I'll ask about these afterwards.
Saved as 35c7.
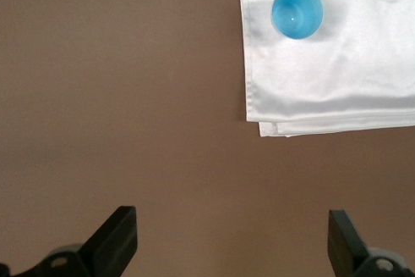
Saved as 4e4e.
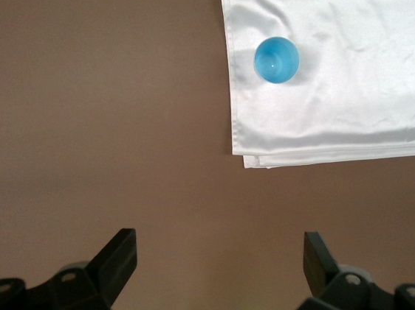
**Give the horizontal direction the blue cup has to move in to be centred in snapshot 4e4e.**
left

